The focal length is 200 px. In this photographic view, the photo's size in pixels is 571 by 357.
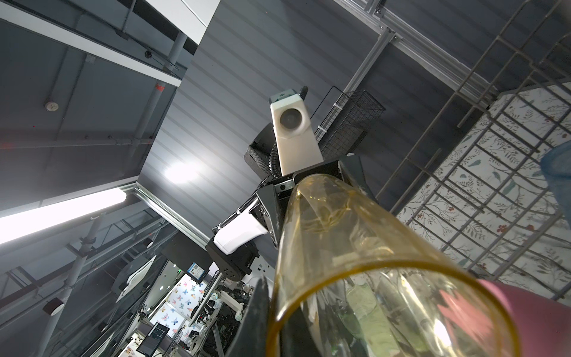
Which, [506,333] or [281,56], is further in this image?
[281,56]

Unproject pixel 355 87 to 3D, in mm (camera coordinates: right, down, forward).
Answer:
(272, -283, 691)

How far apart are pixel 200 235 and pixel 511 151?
40.03 inches

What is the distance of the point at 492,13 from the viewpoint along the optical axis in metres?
0.448

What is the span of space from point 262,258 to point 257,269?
0.093 feet

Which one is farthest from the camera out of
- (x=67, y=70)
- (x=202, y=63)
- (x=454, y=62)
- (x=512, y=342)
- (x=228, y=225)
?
(x=67, y=70)

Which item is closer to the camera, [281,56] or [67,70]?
[281,56]

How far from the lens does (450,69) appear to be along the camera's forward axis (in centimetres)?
62.8

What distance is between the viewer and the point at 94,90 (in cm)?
232.2

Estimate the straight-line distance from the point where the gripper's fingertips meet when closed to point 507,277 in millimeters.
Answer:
460

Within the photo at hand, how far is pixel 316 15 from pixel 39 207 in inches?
42.39

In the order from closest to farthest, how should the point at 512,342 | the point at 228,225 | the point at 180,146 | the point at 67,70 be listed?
the point at 512,342, the point at 228,225, the point at 180,146, the point at 67,70

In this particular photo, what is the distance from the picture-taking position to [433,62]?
63.3cm

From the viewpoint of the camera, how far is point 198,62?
763mm

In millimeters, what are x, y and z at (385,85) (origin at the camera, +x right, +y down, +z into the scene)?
(374, -286, 686)

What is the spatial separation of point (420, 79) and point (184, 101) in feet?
2.814

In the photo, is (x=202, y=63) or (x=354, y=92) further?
(x=202, y=63)

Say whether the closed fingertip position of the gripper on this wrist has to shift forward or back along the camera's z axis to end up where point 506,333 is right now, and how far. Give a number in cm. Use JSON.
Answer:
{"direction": "back", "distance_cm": 2.7}

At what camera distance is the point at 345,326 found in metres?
0.065

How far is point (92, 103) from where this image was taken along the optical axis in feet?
7.821

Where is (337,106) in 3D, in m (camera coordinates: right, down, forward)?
(0.212, -0.223, 0.699)

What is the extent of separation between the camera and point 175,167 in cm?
85.3

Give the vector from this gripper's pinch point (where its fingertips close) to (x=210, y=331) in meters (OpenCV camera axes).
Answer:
(-0.786, 1.690, 2.287)

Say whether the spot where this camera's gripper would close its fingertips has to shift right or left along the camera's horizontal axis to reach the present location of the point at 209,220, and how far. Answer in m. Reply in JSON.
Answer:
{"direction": "left", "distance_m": 0.294}

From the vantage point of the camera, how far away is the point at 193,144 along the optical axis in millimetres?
823

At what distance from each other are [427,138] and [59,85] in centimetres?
318.6

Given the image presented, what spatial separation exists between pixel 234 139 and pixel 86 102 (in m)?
2.642
